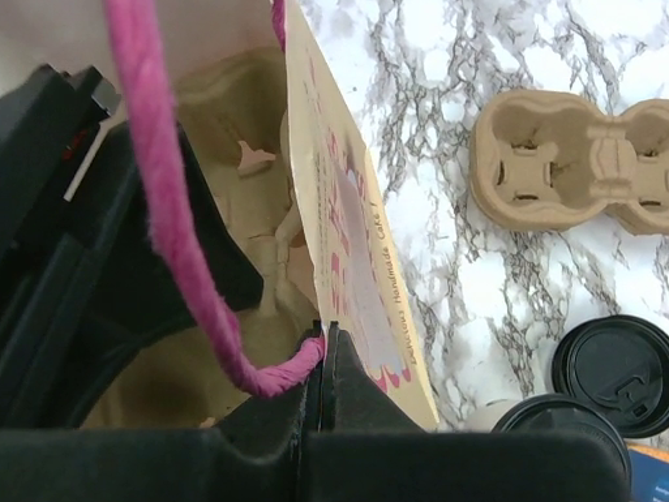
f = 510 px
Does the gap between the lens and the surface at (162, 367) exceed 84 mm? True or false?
True

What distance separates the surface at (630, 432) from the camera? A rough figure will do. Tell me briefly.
Depth: 373 mm.

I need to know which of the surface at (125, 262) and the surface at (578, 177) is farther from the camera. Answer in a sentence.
That's the surface at (578, 177).

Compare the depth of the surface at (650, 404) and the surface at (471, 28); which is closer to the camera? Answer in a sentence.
The surface at (650, 404) is the nearer one.

